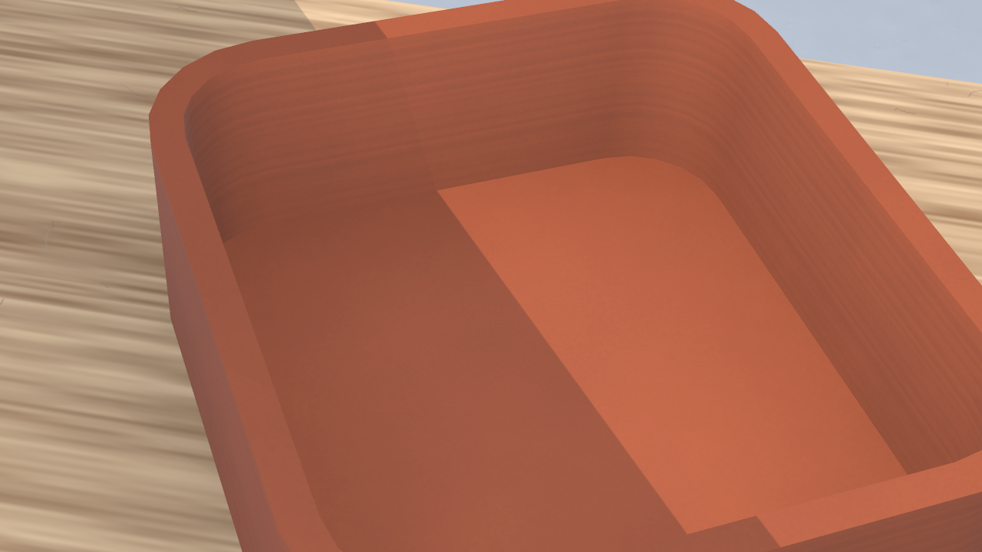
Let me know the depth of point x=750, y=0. roughly 1.625 meters
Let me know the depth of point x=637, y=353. roughly 0.317 meters
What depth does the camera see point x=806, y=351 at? roughly 0.320 meters
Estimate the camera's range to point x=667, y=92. roughly 0.347 meters
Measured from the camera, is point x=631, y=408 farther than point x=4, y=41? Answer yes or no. no
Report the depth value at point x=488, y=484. roughly 0.292 meters
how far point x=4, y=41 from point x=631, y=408 roughly 0.179 meters
